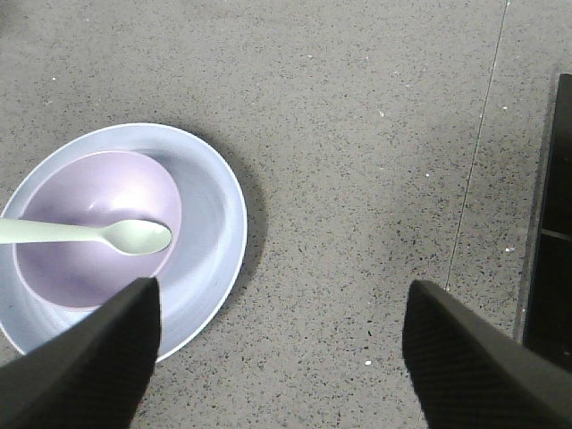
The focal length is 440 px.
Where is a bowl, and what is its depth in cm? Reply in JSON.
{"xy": [104, 188], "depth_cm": 39.3}
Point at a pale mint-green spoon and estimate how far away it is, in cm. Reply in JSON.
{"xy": [134, 237], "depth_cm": 37.7}
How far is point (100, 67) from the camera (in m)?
0.50
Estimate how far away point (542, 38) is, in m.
0.45
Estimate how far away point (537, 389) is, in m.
0.07
